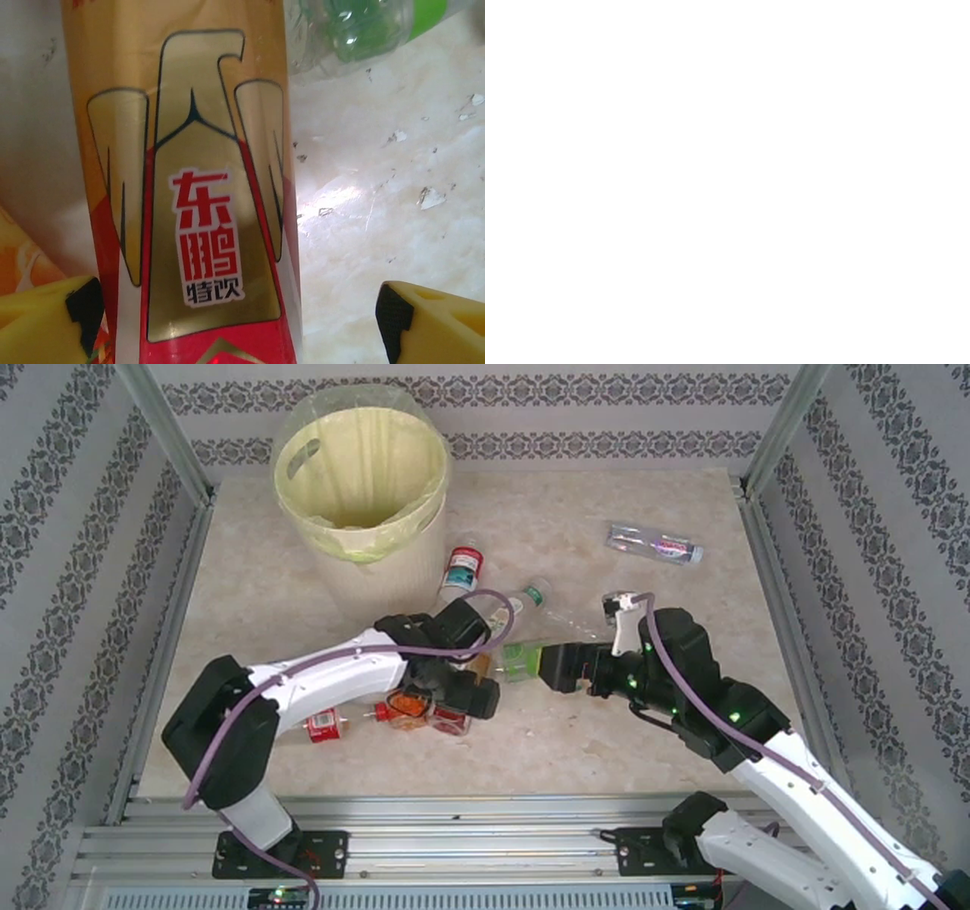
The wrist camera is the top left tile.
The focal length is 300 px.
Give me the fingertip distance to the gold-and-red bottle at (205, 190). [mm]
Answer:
Distance is 39 mm.
